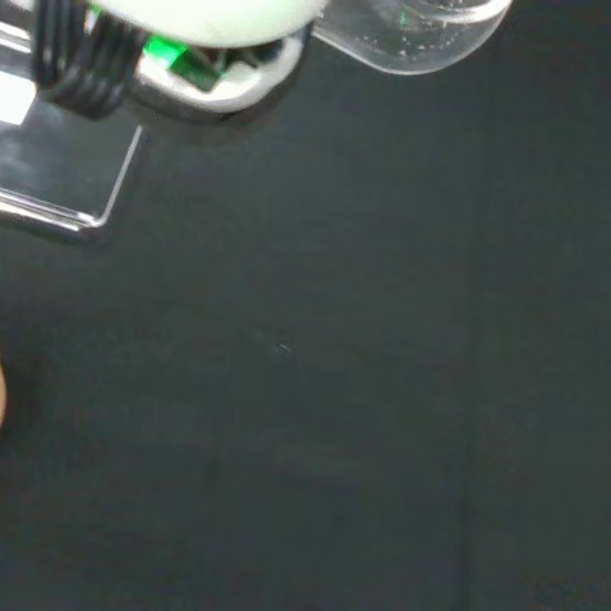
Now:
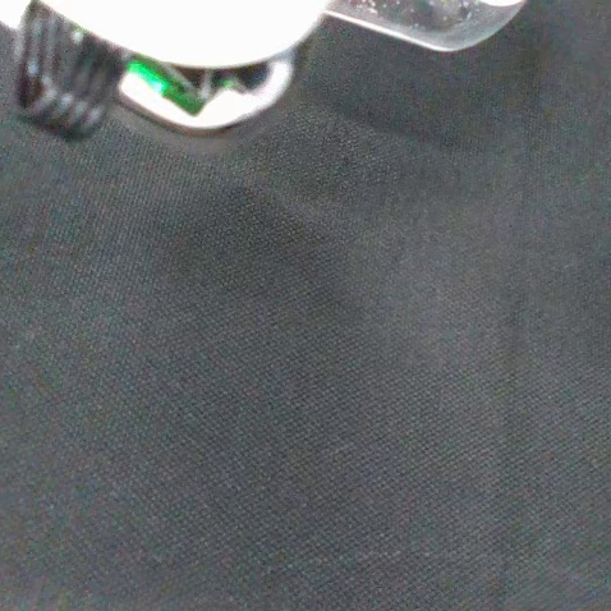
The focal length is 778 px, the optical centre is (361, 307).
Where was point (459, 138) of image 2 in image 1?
[459, 331]
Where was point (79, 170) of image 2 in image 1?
[327, 343]
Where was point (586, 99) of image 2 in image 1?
[508, 314]
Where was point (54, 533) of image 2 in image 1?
[333, 468]
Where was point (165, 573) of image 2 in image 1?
[367, 482]
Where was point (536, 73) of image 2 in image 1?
[489, 303]
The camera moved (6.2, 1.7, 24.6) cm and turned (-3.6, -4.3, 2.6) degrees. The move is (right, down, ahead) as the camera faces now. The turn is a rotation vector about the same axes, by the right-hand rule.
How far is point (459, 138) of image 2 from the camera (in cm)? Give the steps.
In image 1: (459, 331)
Lens distortion: small
With the camera's turn undone = (459, 331) rotated by (3.6, 4.3, -2.6) degrees = (519, 276)
Parallax in y = 276 − 138 = 138 px
Pixels from centre = 276 − 307 = -31 px
Depth = (focal length × move down − pixels from centre × move ahead) / parallax = (778 × 1.7 − (-31) × 24.6) / 138 = (1322.6 − (-762.6)) / 138 = 2085.2 / 138 = 15.1 cm
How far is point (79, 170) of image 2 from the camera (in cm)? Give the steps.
In image 1: (327, 343)
Lens distortion: small
With the camera's turn undone = (327, 343) rotated by (3.6, 4.3, -2.6) degrees = (386, 294)
Parallax in x = 386 − 79 = 307 px
Pixels from centre = 386 − 361 = 25 px
Depth = (focal length × move right − pixels from centre × move ahead) / parallax = (778 × 6.2 − 25 × 24.6) / 307 = (4823.6 − 615) / 307 = 4208.6 / 307 = 13.7 cm
